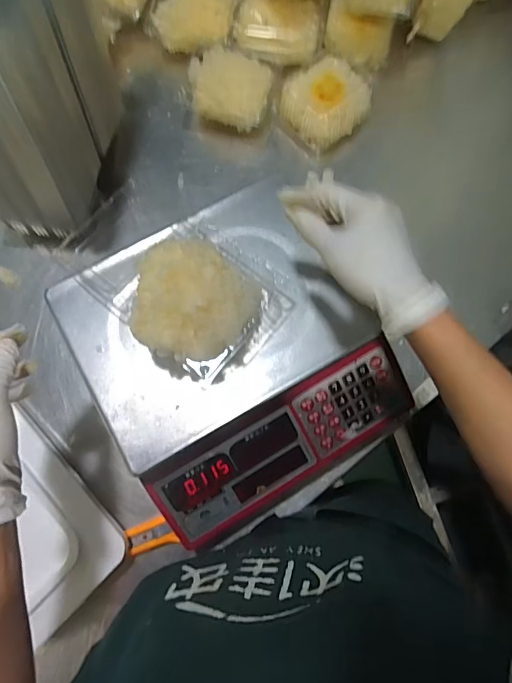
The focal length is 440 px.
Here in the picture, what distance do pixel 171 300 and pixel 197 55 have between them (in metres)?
0.43

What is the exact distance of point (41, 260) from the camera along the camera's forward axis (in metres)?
0.59

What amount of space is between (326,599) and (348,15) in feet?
2.36

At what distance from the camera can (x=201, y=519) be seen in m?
0.46

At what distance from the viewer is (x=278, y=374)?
0.45 meters

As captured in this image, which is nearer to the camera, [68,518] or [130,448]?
[130,448]

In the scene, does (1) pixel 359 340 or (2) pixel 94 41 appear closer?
(1) pixel 359 340

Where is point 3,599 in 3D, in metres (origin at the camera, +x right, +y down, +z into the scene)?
(-0.179, 0.182, 0.314)

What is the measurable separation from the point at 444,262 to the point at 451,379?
32.9 centimetres

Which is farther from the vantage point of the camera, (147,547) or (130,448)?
(147,547)

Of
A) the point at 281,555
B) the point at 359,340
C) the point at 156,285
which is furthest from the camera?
the point at 359,340

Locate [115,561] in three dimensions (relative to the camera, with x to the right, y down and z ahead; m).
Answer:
(-0.149, 0.233, 0.470)

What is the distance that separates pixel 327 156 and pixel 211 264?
32.6 cm

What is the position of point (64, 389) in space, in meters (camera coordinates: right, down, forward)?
(-0.240, 0.060, 0.557)

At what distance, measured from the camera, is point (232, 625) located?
26.8 centimetres

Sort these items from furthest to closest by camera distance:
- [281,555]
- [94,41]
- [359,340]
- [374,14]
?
[374,14], [94,41], [359,340], [281,555]

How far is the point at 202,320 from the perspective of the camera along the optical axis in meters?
0.40

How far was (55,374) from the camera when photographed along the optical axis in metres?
0.56

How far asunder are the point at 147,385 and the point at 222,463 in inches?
4.45

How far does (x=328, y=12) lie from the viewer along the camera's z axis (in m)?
0.63

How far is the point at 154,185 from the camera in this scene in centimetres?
62.7

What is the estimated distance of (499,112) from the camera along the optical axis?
0.67m

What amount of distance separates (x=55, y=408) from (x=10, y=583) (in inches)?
9.86
